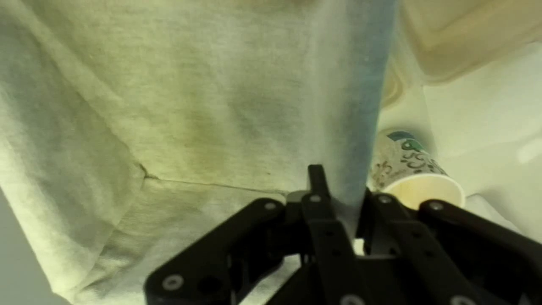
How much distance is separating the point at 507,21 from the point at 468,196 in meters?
0.248

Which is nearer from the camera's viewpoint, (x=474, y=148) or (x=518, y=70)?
(x=518, y=70)

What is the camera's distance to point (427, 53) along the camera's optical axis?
1.092 feet

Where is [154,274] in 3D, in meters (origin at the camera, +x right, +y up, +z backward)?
(-0.033, -0.033, -0.086)

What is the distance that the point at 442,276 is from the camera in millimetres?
76

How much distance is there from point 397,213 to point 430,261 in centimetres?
3.3

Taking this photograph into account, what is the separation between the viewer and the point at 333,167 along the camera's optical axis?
0.135m

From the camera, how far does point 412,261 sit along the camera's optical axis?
0.279 feet

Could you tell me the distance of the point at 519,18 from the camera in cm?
29.7

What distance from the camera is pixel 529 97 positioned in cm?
35.9

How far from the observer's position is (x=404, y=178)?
29.8 cm

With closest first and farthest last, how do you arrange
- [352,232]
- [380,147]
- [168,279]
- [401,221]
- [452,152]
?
[168,279] → [401,221] → [352,232] → [380,147] → [452,152]

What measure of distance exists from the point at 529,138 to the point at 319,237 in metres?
0.429

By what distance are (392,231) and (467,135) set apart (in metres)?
0.365

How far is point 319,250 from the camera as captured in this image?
0.292 feet

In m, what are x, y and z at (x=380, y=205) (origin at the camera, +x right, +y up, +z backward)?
(0.042, -0.020, -0.122)

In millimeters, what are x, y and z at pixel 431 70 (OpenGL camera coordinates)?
(165, 86, -323)

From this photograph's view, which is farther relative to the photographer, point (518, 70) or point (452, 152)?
point (452, 152)

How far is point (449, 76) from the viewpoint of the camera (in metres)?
0.319

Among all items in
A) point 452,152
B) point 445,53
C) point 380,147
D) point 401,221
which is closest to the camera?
point 401,221

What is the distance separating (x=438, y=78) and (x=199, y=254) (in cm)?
31.6

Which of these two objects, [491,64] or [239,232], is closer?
[239,232]
